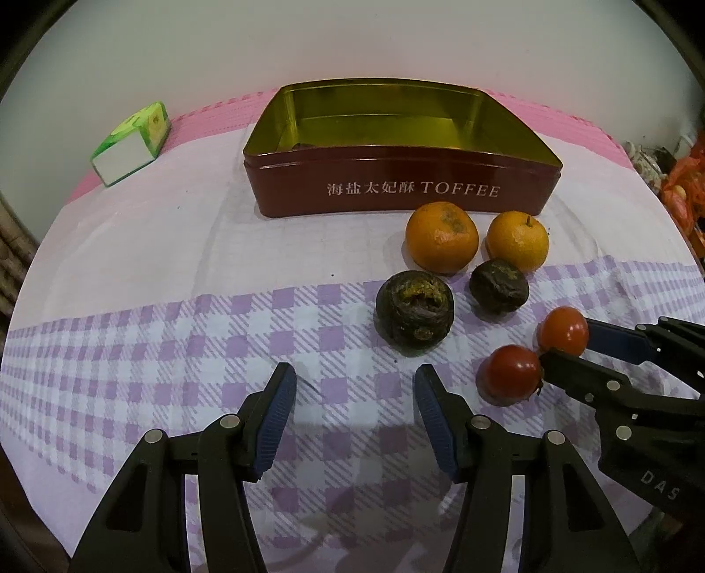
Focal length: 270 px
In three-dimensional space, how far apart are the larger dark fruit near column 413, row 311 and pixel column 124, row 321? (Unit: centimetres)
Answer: 19.2 cm
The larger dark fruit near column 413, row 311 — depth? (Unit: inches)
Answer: 4.7 in
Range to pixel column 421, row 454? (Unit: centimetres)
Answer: 10.8 cm
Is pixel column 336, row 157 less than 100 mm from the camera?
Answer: No
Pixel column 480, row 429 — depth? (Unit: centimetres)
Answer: 7.3 cm
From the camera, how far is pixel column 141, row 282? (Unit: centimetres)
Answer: 15.8 cm
